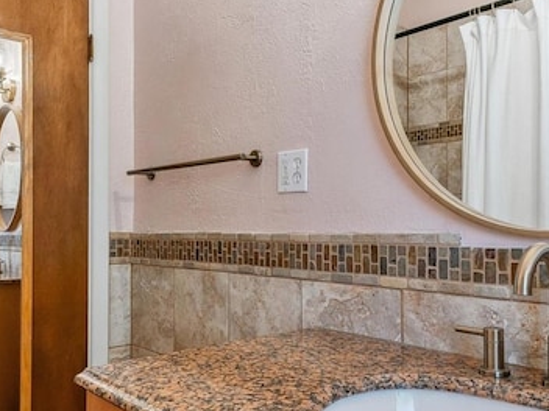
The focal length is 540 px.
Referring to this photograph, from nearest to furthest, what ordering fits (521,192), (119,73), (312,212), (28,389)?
(521,192), (312,212), (28,389), (119,73)

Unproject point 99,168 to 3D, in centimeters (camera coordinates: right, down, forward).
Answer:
(-61, -13, 196)

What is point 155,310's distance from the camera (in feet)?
6.26

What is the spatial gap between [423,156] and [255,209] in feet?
1.86

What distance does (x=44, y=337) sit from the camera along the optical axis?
1795 mm

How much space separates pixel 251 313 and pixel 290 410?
783 mm

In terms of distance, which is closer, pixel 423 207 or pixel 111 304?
pixel 423 207

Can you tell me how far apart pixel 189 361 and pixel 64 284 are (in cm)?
102

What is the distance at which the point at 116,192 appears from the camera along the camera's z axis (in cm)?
203

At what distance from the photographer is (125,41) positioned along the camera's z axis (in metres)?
2.11

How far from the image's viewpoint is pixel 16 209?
1.76m

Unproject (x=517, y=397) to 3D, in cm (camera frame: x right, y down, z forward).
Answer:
(37, 29, 78)

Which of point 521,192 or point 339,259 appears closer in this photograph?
point 521,192

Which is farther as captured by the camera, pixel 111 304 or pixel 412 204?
pixel 111 304

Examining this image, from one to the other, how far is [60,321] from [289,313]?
0.87 metres

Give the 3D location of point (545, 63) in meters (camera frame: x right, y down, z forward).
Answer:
(0.49, -0.26, 0.95)

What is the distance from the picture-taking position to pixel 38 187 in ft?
5.92

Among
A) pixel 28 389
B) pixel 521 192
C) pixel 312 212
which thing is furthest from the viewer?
pixel 28 389

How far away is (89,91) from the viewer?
6.41 ft

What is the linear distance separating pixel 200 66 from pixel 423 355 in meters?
1.19

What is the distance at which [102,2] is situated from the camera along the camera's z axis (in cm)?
201

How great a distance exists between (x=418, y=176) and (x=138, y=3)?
148 centimetres

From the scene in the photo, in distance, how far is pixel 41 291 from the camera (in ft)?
5.90
